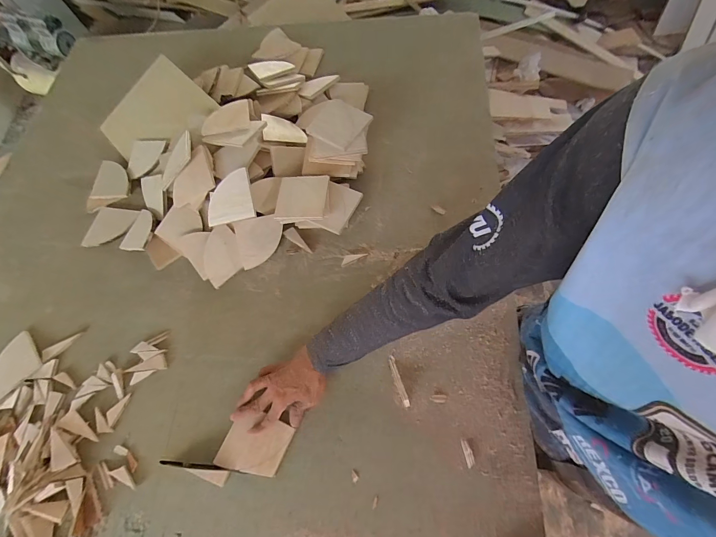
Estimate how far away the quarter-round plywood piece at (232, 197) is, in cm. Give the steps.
Endpoints: (233, 171), (242, 220)
Actual span ≈ 10.0 cm
Span in pixels = √((242 - 233)² + (220 - 171)²) = 50 px
Focal length ≈ 340 px
Depth = focal length · actual span / span in pixels = 340 · 10.0 / 50 = 68.0 cm
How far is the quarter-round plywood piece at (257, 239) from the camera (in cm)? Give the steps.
Endpoints: (236, 241), (283, 229)
Actual span ≈ 10.0 cm
Span in pixels = √((283 - 236)² + (241 - 229)²) = 49 px
Depth = focal length · actual span / span in pixels = 340 · 10.0 / 49 = 69.4 cm
